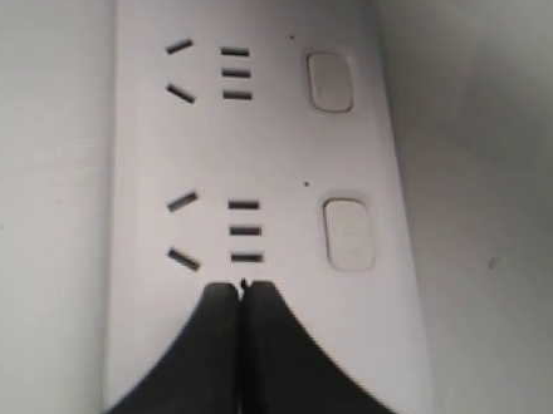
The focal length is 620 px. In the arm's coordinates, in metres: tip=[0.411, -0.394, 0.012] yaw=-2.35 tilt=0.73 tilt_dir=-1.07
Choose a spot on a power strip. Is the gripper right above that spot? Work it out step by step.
Power strip: pixel (255, 161)
Where the gripper would land: (205, 363)
Error right in the image ≈ 0.005 m
Error up in the image ≈ 0.043 m
Image right, in the arm's axes = (cos(yaw), sin(yaw)) = (cos(-2.35), sin(-2.35)) = (-0.703, -0.711)
Image up, in the arm's axes = (-sin(yaw), cos(yaw)) = (0.711, -0.703)
Move = error right · image right + error up · image up = 0.005 · (-0.703, -0.711) + 0.043 · (0.711, -0.703) = (0.027, -0.034) m
Target = tip + move = (0.411, -0.394) + (0.027, -0.034) = (0.438, -0.428) m
Length of the move = √(0.027² + (-0.034)²) = 0.043 m
Lined up (within 0.02 m)? 0.043 ≥ 0.02, so no
